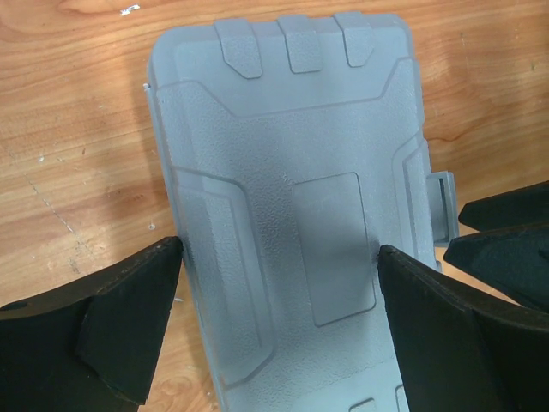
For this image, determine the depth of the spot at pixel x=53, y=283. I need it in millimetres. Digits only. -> 156
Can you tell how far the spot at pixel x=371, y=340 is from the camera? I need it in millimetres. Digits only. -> 150
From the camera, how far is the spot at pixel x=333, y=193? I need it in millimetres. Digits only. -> 140
